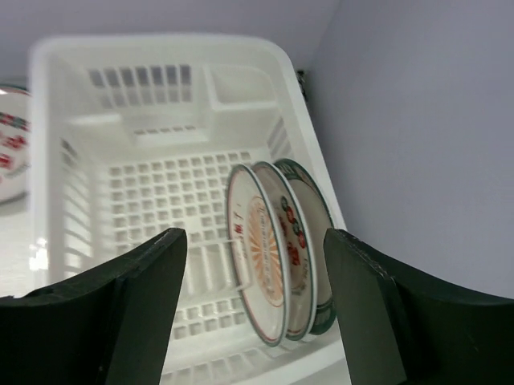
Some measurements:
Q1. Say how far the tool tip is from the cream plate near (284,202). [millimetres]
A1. 149 mm

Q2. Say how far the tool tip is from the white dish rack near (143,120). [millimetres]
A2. 405 mm

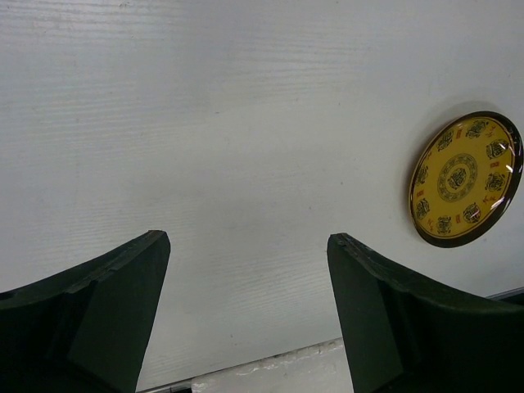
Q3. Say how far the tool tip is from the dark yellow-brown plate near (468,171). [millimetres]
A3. 309 mm

